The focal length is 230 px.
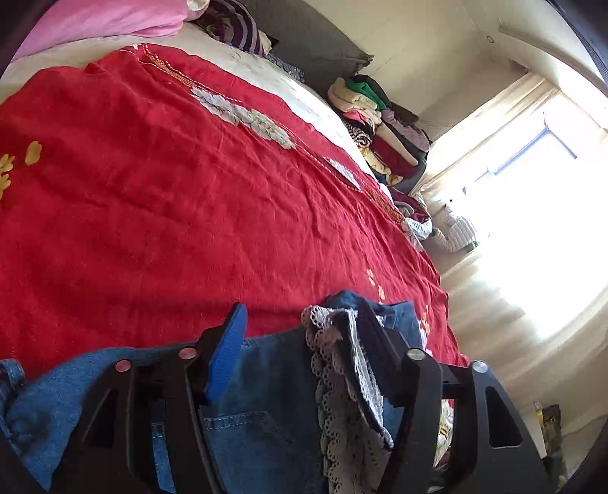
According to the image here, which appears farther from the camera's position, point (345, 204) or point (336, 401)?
point (345, 204)

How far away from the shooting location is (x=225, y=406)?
0.297ft

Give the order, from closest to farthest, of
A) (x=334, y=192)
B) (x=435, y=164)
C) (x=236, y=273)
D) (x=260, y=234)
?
1. (x=236, y=273)
2. (x=260, y=234)
3. (x=334, y=192)
4. (x=435, y=164)

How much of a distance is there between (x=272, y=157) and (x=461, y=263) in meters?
1.632

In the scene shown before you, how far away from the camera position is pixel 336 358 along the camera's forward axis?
124 millimetres

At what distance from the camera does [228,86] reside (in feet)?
1.177

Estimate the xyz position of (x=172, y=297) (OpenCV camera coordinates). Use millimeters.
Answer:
(-72, 26, 115)

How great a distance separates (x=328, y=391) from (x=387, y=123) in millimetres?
1880

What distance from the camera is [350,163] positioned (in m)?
0.581

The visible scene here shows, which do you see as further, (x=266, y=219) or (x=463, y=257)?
(x=463, y=257)

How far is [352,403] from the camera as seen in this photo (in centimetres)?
11.1

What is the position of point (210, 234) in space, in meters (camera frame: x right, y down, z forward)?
(-0.065, -0.011, 0.158)

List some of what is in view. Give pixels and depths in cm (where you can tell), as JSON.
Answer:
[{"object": "striped pillow", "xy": [236, 27]}, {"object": "pink blanket", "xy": [95, 22]}, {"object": "red bedspread", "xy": [151, 189], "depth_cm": 13.5}, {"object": "white lace hem", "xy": [334, 380]}, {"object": "bright curtained window", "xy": [532, 209]}]

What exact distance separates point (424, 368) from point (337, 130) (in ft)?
3.387

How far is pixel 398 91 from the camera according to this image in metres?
1.857

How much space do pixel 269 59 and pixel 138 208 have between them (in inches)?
64.96

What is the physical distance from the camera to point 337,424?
109 mm

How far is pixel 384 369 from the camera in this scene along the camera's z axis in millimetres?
79
